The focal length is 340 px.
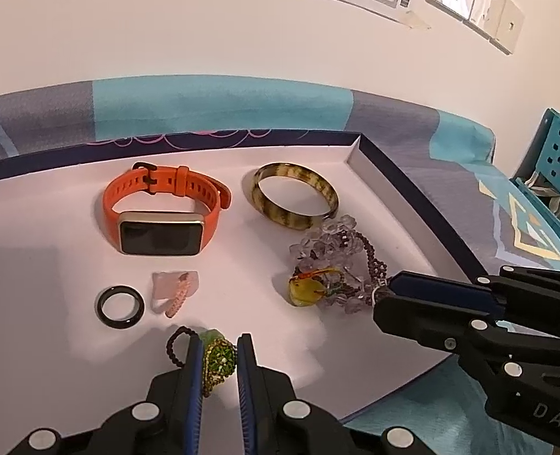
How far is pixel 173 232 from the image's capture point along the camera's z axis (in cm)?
15.9

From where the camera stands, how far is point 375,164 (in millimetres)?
273

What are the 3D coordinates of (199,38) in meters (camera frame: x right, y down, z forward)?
(-0.059, -0.159, 0.245)

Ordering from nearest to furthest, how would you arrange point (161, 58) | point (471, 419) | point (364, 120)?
point (471, 419) < point (161, 58) < point (364, 120)

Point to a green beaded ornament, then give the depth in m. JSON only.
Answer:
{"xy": [217, 359], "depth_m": 0.122}

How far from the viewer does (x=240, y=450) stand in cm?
11.1

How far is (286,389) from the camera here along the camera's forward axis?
0.087 meters

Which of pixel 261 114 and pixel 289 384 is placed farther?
pixel 261 114

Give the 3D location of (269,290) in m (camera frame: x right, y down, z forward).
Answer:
(-0.005, 0.032, 0.172)

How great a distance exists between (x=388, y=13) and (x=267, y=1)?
14.4 centimetres

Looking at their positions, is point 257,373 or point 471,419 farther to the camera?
point 471,419

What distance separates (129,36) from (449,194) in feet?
1.080

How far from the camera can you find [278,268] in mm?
185

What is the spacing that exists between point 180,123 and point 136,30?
0.089 meters

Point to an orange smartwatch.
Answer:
(161, 212)

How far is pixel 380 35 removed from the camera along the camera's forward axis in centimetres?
31.7

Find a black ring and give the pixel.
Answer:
(120,307)

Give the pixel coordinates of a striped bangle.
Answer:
(293, 190)

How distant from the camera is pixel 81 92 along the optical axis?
212mm

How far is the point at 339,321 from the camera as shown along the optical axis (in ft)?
0.561

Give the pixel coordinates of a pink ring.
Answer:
[180,292]

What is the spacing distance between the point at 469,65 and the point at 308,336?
1.545ft
